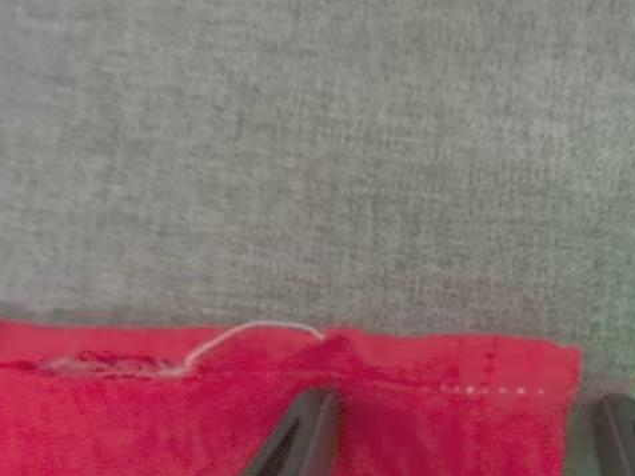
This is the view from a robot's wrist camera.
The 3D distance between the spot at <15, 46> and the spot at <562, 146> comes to 0.097 meters.
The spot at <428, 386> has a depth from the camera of 0.100 meters.
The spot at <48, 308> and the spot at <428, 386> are 0.065 meters apart.
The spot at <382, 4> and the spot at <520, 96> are 0.029 meters apart.
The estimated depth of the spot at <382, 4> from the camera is 0.118 meters.
